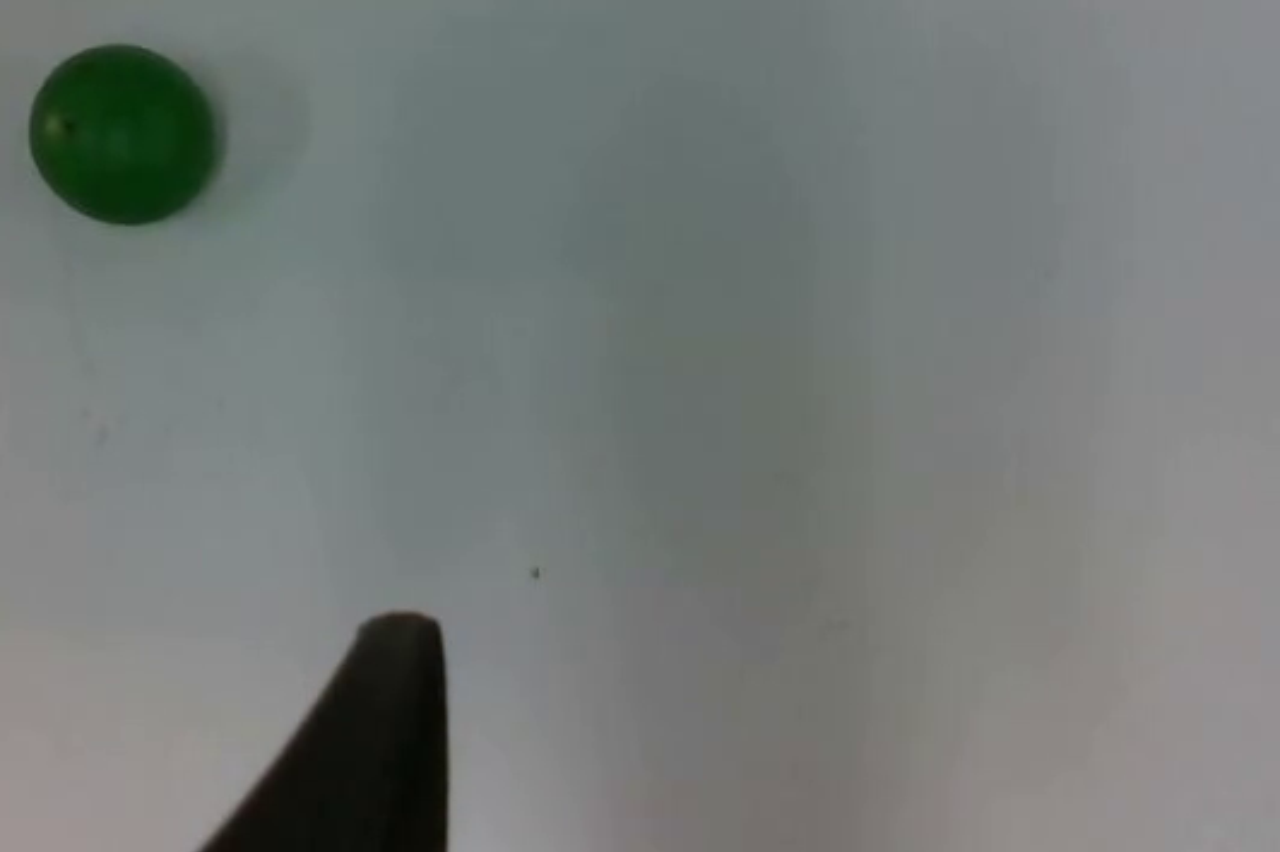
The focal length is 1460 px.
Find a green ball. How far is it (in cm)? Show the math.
Pixel: (121, 123)
Edges: (30, 134), (215, 134)
Span in pixels = 215 - 30 = 185 px
Real span: about 4.4 cm
Distance = focal length * real span / span in pixels = 1460 * 4.4 / 185 = 34.7 cm
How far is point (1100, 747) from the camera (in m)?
0.343
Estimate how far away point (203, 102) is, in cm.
36.9
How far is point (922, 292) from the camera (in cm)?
37.2
